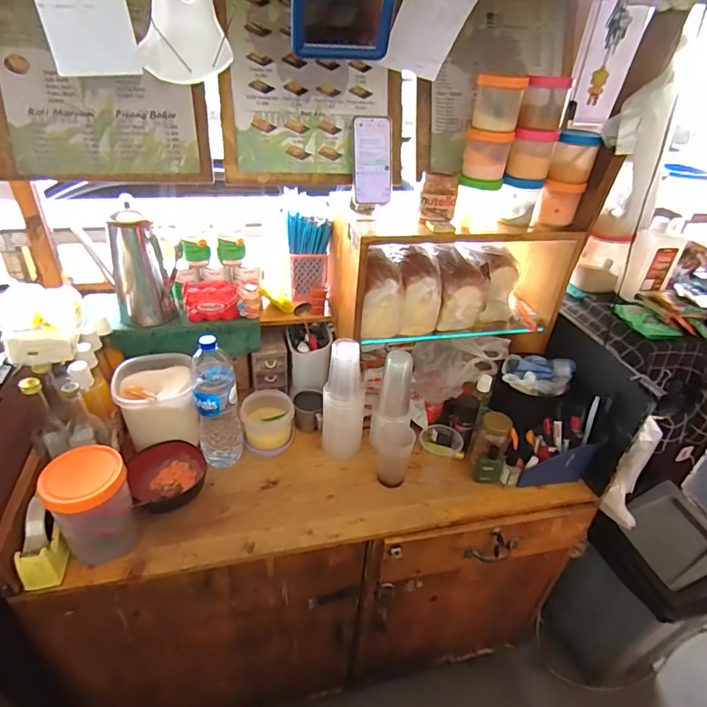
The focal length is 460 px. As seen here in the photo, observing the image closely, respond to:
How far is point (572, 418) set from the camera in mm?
1047

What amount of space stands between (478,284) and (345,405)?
398 mm

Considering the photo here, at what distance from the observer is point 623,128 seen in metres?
0.871

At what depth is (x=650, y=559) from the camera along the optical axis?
1236 millimetres

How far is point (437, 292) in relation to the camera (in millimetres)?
1018

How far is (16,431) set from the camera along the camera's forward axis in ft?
2.725

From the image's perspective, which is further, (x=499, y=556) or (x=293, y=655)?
(x=293, y=655)

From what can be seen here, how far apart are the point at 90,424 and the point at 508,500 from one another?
2.865 ft

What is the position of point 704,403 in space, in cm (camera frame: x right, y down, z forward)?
(86.6, 12.3, 114.0)

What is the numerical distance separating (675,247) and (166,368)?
124.6cm

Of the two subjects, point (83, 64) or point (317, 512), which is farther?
point (317, 512)

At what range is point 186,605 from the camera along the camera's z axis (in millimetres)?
946

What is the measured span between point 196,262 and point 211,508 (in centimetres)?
58.5

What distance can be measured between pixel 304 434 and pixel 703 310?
3.341ft

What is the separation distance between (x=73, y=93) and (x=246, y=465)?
2.582ft

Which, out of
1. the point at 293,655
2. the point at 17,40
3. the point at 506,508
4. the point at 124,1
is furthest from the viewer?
the point at 293,655

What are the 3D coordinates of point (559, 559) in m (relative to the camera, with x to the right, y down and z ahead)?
(0.536, 0.536, 1.202)

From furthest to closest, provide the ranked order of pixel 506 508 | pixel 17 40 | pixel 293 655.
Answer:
pixel 293 655, pixel 506 508, pixel 17 40

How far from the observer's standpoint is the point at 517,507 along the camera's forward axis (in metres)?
1.014

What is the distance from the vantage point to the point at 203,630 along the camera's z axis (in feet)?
3.333

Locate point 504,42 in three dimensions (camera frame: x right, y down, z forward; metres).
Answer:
(0.316, -0.649, 0.965)

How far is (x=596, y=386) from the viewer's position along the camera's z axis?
3.345 feet

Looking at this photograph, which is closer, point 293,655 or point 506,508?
point 506,508
